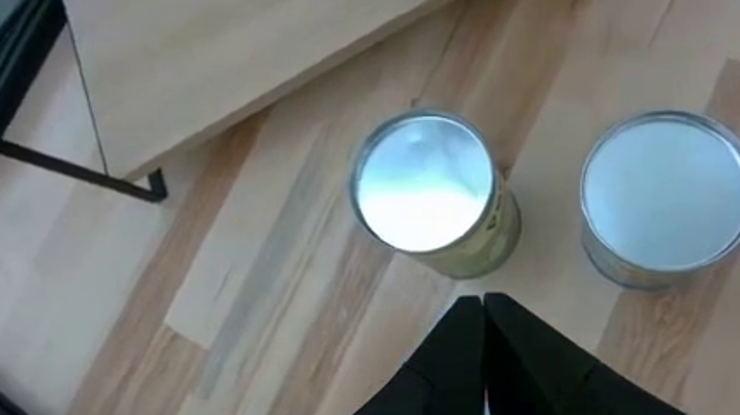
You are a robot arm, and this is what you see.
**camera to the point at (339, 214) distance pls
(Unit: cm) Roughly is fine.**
37 centimetres

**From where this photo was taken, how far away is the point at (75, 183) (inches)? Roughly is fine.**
18 inches

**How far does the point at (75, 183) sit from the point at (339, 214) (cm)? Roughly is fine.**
23 centimetres

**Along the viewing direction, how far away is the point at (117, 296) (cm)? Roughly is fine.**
42 centimetres

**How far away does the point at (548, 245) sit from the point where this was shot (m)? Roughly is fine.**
0.32 metres

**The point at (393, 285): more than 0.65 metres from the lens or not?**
no

